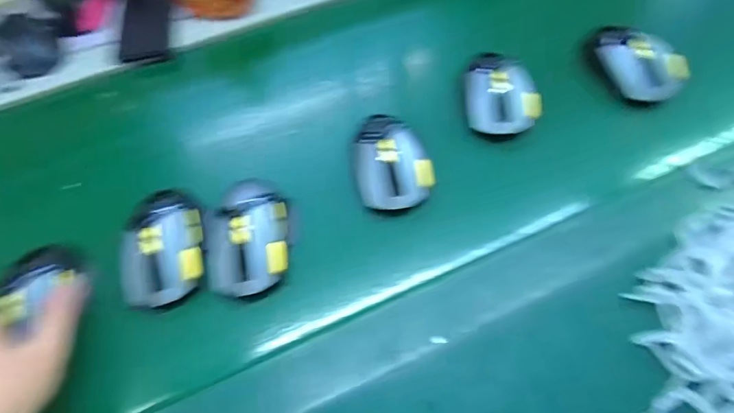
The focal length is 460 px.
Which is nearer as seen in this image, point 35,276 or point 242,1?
point 35,276

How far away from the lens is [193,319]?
15.30 inches

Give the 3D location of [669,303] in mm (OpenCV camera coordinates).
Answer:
(244, 78, 368)

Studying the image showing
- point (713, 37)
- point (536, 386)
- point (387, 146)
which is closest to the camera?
point (536, 386)

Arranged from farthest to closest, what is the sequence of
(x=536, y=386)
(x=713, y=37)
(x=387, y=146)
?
(x=713, y=37), (x=387, y=146), (x=536, y=386)

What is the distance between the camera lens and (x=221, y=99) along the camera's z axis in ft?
2.180

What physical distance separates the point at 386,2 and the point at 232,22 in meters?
0.217

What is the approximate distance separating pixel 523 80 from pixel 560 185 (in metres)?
0.117

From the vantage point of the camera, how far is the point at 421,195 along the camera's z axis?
0.429 m

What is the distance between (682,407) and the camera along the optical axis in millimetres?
335

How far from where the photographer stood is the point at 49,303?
1.181ft

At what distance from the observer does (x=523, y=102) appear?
1.537 feet

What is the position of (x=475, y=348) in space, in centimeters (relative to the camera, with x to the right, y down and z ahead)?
(8.6, 11.3, 36.2)

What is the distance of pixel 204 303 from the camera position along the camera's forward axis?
0.392 meters

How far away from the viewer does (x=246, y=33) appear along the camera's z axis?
63.1 cm

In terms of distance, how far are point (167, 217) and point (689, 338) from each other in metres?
0.439

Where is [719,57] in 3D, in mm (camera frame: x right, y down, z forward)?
(572, -242, 739)

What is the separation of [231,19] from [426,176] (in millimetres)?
369

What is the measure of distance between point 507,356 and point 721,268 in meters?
0.195

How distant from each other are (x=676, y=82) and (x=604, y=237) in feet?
0.705

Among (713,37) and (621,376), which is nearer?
(621,376)

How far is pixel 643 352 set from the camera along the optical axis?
0.356 metres
